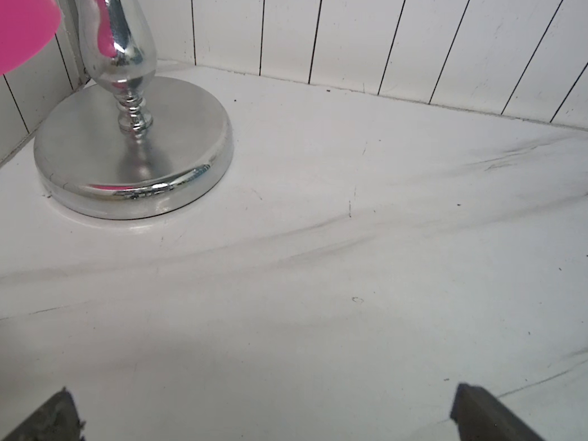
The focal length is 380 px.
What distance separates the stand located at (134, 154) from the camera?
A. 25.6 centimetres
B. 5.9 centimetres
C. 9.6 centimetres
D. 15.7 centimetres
A. 25.6 centimetres
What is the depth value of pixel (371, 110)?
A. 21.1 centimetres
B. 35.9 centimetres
B. 35.9 centimetres
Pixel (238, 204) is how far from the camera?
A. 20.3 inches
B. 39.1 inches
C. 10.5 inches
C. 10.5 inches
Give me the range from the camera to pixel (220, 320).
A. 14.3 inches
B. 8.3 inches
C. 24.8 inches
B. 8.3 inches
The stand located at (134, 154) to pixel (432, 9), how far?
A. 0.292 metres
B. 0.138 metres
A. 0.292 metres
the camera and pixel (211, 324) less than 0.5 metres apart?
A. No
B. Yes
B. Yes
